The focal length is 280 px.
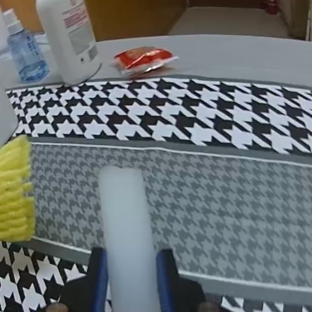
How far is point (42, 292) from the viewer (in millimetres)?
157

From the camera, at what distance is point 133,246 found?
0.117 meters

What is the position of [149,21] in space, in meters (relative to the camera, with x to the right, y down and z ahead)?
(-0.030, -1.116, 2.154)

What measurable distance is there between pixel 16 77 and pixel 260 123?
1.378ft

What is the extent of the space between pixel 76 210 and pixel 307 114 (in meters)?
0.234

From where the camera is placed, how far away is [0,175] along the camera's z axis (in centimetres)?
13.5

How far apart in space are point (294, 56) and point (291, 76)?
67 mm

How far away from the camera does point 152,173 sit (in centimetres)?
22.2

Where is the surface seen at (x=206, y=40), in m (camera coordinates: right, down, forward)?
(0.083, -0.184, 0.417)

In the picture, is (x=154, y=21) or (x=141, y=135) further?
(x=154, y=21)

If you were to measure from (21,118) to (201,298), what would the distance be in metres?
0.324

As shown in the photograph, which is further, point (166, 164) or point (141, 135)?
point (141, 135)

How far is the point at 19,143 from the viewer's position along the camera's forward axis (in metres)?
0.148

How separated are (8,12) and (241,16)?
320.3 centimetres

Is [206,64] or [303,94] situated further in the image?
[206,64]

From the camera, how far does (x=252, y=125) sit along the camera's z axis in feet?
0.817

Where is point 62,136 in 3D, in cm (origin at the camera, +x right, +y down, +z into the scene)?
(-9.7, -2.2, 28.4)

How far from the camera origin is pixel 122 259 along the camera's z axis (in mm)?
115

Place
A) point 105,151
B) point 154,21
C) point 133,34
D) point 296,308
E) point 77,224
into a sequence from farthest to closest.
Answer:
point 154,21 → point 133,34 → point 105,151 → point 77,224 → point 296,308

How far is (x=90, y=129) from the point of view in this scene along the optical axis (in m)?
0.283

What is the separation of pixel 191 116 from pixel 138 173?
143 millimetres

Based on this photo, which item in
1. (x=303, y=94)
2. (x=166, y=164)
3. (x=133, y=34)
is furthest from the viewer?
(x=133, y=34)

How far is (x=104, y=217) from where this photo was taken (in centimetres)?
12.9
